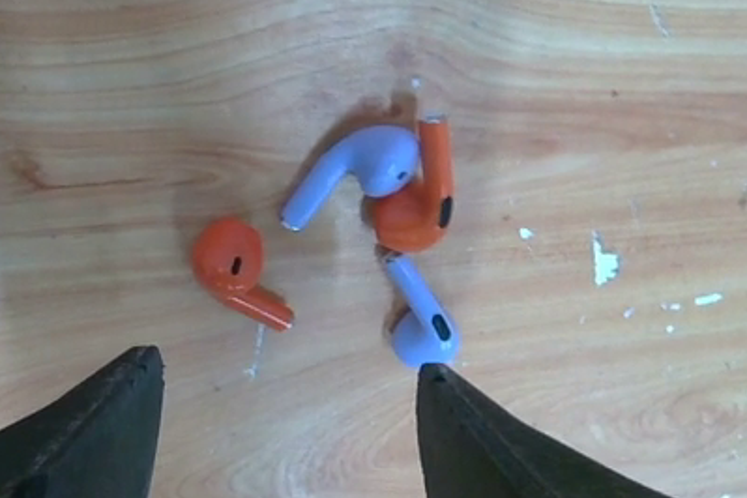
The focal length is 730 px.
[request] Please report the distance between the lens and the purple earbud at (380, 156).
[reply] ~0.149 m
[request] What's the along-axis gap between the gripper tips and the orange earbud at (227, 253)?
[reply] ~0.021 m
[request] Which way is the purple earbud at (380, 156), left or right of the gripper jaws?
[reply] right
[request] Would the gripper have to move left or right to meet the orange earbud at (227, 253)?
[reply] left
